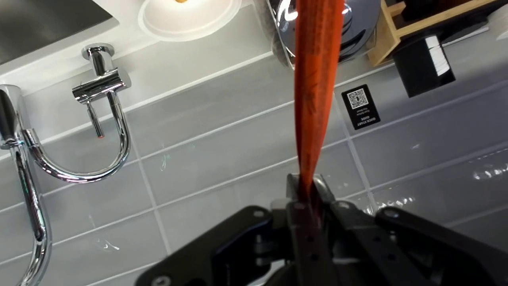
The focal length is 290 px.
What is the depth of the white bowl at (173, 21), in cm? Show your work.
Real size ~ 14.3 cm
Edge pixels: (138, 20), (229, 20)
Size in the image = 229 - 138 = 91 px
Depth = focal length * real size / size in the image = 290 * 14.3 / 91 = 45.6 cm
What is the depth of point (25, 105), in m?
0.554
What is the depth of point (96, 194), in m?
0.554
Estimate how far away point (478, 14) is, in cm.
40.4
